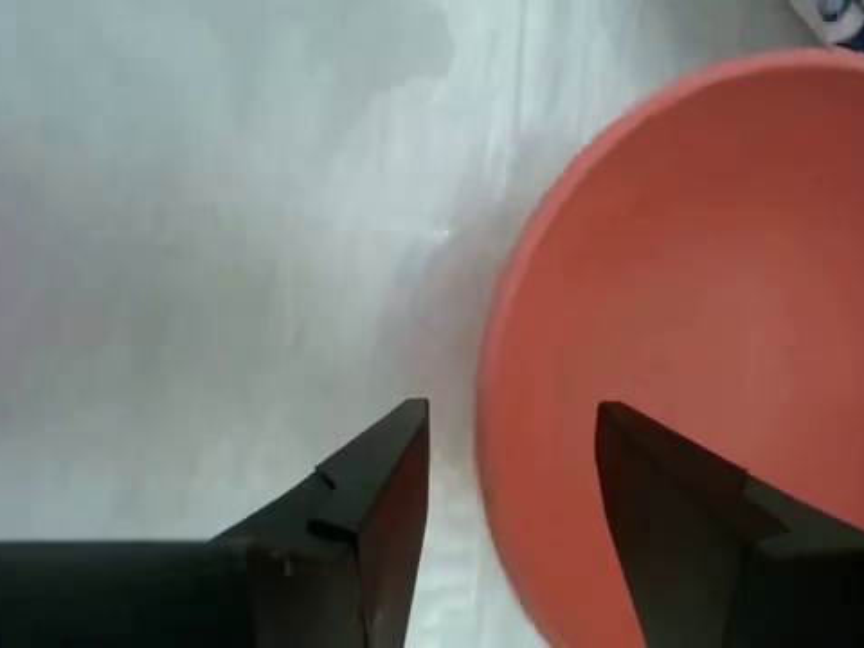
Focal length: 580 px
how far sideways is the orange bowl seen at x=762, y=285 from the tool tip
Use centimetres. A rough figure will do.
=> 10 centimetres to the right, approximately.
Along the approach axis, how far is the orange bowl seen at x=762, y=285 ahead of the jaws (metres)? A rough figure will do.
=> About 0.10 metres, forward only.
